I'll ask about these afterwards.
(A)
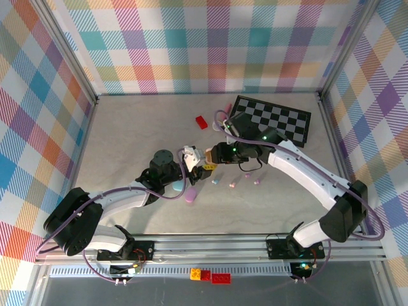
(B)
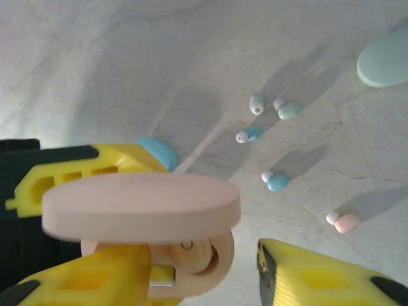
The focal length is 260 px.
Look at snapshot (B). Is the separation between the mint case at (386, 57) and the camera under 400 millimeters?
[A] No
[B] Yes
[B] Yes
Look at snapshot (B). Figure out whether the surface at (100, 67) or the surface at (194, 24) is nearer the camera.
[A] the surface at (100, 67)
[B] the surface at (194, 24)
[B] the surface at (194, 24)
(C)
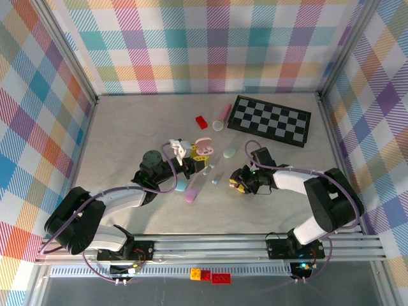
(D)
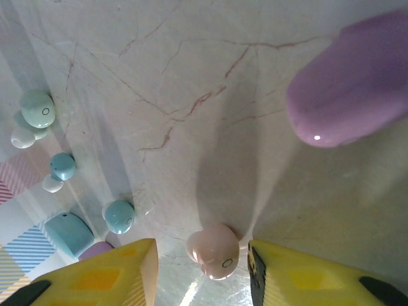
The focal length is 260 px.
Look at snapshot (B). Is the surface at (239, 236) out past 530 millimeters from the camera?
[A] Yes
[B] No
[B] No
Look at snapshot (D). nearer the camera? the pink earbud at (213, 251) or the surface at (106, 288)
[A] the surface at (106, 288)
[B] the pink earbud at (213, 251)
[A] the surface at (106, 288)
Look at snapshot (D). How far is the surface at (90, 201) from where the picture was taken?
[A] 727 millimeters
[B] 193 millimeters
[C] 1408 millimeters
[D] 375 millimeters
[B] 193 millimeters
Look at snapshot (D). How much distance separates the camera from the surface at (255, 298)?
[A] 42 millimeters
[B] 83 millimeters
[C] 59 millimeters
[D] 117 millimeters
[B] 83 millimeters
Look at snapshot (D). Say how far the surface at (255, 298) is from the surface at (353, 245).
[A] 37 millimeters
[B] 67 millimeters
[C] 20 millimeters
[A] 37 millimeters
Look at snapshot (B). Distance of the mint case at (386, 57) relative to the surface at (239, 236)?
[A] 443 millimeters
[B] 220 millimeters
[B] 220 millimeters
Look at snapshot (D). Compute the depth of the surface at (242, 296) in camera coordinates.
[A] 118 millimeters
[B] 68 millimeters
[A] 118 millimeters
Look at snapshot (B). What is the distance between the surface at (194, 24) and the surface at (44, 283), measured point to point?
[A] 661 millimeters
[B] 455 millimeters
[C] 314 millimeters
[C] 314 millimeters
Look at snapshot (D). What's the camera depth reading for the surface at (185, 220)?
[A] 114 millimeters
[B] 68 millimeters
[A] 114 millimeters
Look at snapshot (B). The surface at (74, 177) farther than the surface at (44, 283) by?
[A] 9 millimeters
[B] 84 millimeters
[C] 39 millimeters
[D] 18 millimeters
[C] 39 millimeters
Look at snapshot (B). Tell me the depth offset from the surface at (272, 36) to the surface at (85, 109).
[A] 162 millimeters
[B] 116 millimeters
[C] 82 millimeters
[B] 116 millimeters
